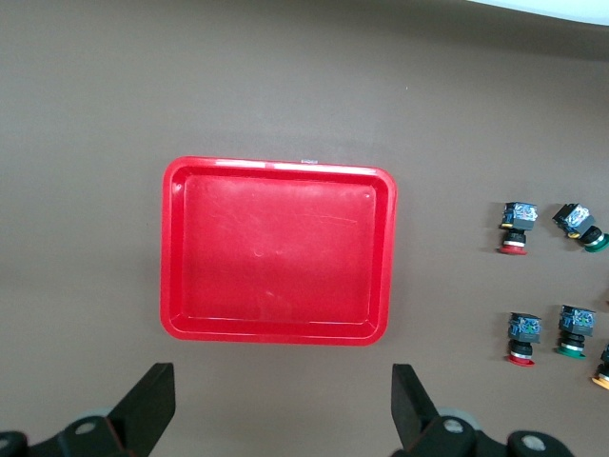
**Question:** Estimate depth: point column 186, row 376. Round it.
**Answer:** 0.57m.

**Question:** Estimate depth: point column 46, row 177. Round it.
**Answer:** 0.53m.

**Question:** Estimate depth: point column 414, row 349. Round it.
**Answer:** 0.59m.

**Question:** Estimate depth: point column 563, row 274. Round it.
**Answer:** 0.59m.

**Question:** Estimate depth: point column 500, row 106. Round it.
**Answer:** 0.56m.

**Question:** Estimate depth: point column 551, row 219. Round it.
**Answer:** 0.58m.

